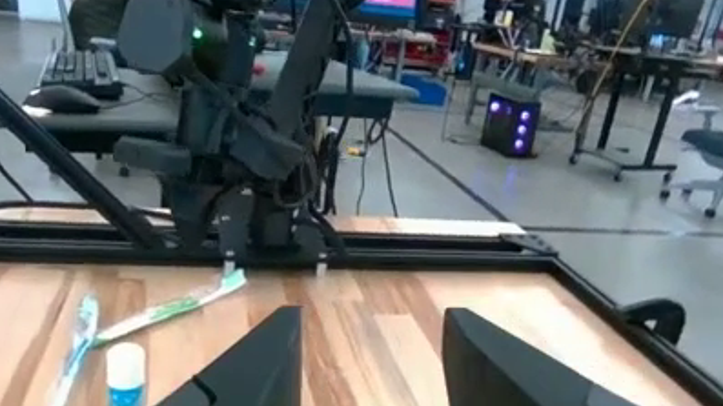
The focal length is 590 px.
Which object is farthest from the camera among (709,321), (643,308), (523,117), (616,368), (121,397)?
(523,117)

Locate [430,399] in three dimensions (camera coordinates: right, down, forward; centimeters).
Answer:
(5.9, 17.1, 51.0)

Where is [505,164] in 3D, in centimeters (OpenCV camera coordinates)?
(117.5, -31.0, 499.6)

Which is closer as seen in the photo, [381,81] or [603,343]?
[603,343]

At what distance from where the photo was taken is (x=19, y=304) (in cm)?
54.6

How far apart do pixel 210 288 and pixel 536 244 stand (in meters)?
0.46

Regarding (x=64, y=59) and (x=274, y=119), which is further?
(x=64, y=59)

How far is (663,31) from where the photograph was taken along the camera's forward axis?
484.7 centimetres

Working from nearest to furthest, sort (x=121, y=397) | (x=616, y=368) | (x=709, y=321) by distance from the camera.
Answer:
(x=121, y=397), (x=616, y=368), (x=709, y=321)

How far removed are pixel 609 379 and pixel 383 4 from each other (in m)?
0.72

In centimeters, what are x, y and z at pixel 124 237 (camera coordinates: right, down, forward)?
(-27.9, 4.1, 67.3)

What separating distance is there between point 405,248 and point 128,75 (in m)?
0.88

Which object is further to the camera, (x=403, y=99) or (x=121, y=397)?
(x=403, y=99)

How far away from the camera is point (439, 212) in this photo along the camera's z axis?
3624 millimetres

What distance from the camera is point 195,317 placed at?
0.57 metres

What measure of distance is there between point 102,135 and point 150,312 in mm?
534

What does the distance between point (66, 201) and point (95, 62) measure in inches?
26.03

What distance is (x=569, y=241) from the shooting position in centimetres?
349.4

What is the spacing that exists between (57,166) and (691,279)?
3.35m

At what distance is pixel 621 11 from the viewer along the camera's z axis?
498.5 centimetres

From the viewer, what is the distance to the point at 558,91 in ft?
18.59

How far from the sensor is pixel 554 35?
204.89 inches

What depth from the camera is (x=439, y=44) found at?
18.525ft
